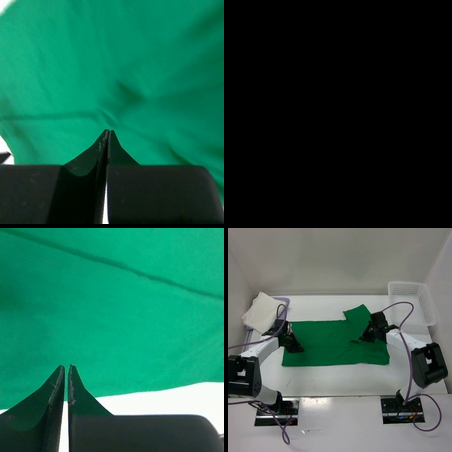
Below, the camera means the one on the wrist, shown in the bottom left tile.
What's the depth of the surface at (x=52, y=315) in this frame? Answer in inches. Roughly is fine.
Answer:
It's 7 inches away.
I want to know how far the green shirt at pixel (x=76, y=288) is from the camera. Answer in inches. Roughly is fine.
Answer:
The camera is 7 inches from the green shirt at pixel (x=76, y=288).
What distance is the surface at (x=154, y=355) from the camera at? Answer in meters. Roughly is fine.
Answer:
That's 0.28 meters.
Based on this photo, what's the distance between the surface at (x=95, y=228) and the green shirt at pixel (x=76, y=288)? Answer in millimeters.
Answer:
Straight line: 41 millimeters.
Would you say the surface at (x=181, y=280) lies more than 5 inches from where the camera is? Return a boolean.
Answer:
true
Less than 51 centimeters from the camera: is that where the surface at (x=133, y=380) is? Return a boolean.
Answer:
true
